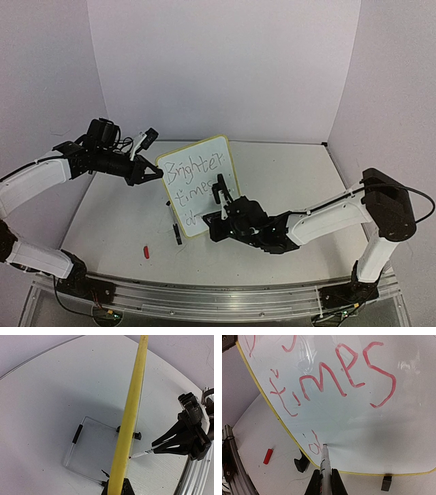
How far are the tips of the gripper jaws from the whiteboard at 103,393 in centimeters? Roughly is fine.
=> 36cm
